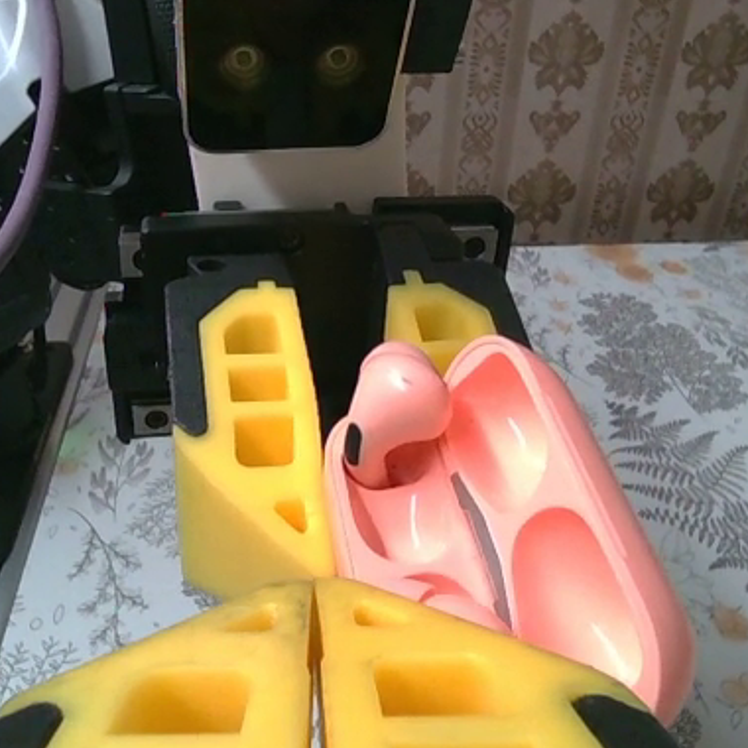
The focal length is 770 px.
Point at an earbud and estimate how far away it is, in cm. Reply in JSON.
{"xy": [400, 406], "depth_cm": 11.6}
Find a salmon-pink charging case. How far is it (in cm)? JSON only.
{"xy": [504, 528], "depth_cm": 10.7}
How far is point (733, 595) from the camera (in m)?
0.391
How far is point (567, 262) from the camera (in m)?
0.682
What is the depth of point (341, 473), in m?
0.122
